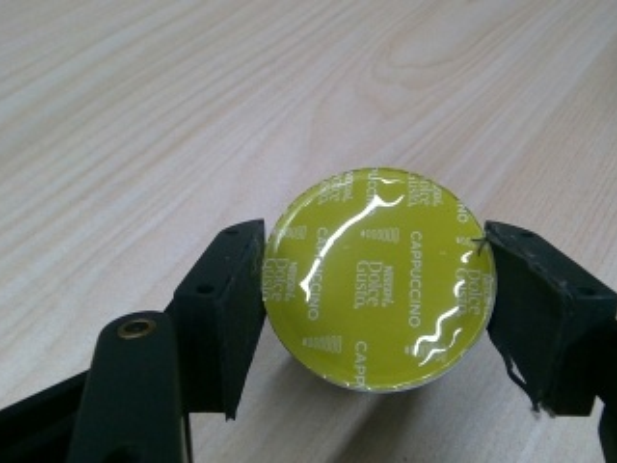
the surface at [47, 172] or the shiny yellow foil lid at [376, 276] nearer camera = The shiny yellow foil lid at [376, 276].
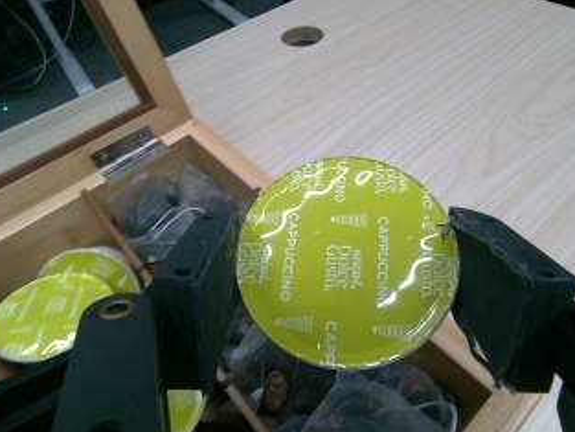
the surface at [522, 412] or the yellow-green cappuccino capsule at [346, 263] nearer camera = The yellow-green cappuccino capsule at [346, 263].
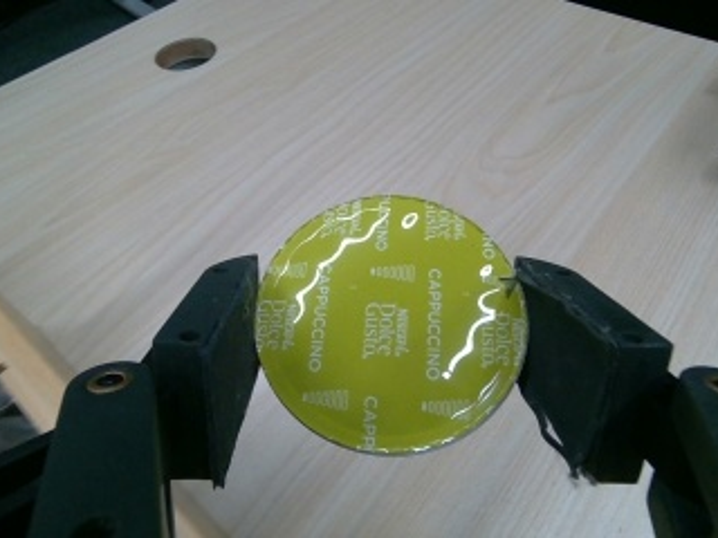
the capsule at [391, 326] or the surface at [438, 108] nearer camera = The capsule at [391, 326].
